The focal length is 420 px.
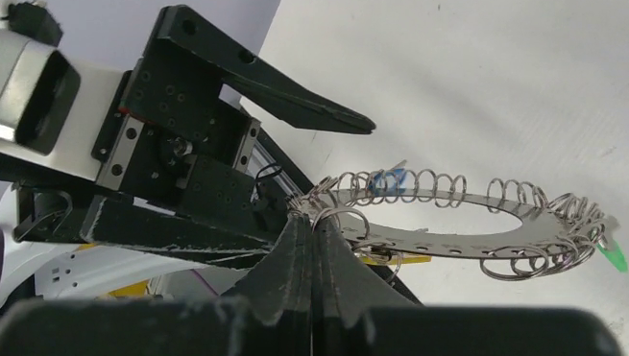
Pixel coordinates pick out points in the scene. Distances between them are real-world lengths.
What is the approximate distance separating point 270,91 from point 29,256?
30.4 centimetres

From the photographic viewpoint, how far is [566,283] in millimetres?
348

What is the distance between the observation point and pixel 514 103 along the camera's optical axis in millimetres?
387

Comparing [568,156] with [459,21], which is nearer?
[568,156]

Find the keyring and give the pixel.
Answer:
(447, 239)

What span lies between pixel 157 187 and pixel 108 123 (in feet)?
0.134

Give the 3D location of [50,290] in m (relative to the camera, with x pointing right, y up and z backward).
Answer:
(-0.292, -0.124, -0.459)

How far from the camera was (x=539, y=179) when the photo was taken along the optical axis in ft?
1.208

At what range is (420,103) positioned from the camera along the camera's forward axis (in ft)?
1.522

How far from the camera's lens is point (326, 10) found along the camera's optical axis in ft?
1.921

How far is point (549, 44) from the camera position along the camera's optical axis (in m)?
0.366

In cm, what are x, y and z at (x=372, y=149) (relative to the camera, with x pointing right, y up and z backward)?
(7.1, 3.6, -51.1)

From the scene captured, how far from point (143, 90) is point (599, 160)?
0.344 metres

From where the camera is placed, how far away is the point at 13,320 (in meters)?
0.033

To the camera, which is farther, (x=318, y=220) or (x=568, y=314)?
(x=318, y=220)

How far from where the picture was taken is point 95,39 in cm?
61.8

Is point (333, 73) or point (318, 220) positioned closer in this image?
point (318, 220)

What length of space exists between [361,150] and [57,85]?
1.261 ft
